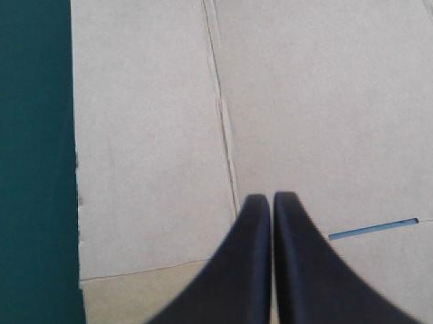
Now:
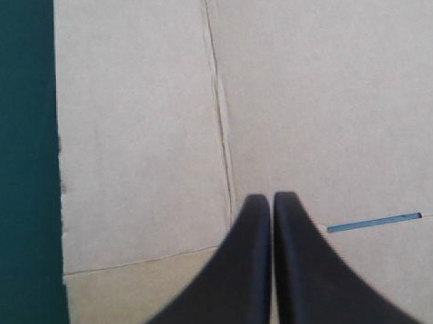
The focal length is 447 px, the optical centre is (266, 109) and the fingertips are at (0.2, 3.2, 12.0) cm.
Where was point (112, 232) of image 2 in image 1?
[125, 241]
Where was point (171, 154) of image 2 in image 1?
[180, 169]
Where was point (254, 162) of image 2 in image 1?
[257, 175]
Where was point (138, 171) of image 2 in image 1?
[148, 185]
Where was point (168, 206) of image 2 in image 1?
[176, 218]
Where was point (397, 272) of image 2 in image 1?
[397, 276]
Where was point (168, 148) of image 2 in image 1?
[177, 164]
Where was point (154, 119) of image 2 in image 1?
[163, 137]
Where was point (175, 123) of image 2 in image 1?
[183, 140]
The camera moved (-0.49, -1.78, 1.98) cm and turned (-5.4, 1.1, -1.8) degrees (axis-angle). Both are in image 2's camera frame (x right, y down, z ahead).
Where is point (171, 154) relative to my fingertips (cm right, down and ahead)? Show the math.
Match in image 1: (180, 169)
Lens distortion: small
Corrected for the turn = (180, 169) rotated by (5.4, -1.1, 1.8) degrees = (171, 124)
Shift in y = 124 − 154 = -30 px
Pixels from centre = 124 − 109 = 15 px
Depth = (focal length × move down − pixels from centre × move ahead) ÷ shift = (447 × (-1.78) − 15 × 1.98) ÷ (-30) = (-795.66 − 29.7) ÷ (-30) = -825.36 ÷ (-30) = 27.5 cm
Right of the camera = (x − centre x) × depth ÷ focal length = (171 − 266) × 27.5 ÷ 447 = -5.8 cm
Down from the camera = (y − centre y) × depth ÷ focal length = (154 − 109) × 27.5 ÷ 447 = 2.8 cm
Offset = (right, down, depth) − fingertips = (-5.8, 2.8, 27.5) − (0.2, 3.2, 12.0) = (-6.0, -0.4, 15.5) cm
Would closing now pinch that exact spot? no
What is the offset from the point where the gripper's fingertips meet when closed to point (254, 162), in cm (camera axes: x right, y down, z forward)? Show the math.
Match in image 1: (257, 175)
Lens distortion: small
Corrected for the turn = (257, 175) rotated by (5.4, -1.1, 1.8) degrees = (247, 132)
Shift in y = 132 − 162 = -30 px
Pixels from centre = 132 − 109 = 23 px
Depth = (focal length × move down − pixels from centre × move ahead) ÷ shift = (447 × (-1.78) − 23 × 1.98) ÷ (-30) = (-795.66 − 45.54) ÷ (-30) = -841.2 ÷ (-30) = 28.0 cm
Right of the camera = (x − centre x) × depth ÷ focal length = (254 − 266) × 28.0 ÷ 447 = -0.8 cm
Down from the camera = (y − centre y) × depth ÷ focal length = (162 − 109) × 28.0 ÷ 447 = 3.3 cm
Offset = (right, down, depth) − fingertips = (-0.8, 3.3, 28.0) − (0.2, 3.2, 12.0) = (-1.0, 0.1, 16.0) cm
Would closing now pinch that exact spot? no
